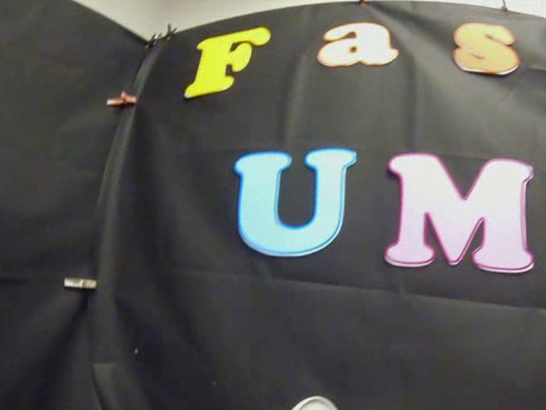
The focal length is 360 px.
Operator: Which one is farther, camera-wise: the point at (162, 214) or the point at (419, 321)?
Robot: the point at (162, 214)
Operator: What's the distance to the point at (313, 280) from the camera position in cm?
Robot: 80.6 centimeters
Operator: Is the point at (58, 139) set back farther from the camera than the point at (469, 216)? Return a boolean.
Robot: true
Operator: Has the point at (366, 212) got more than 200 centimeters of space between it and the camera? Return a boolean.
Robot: false
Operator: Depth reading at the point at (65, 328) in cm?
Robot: 85.6 centimeters
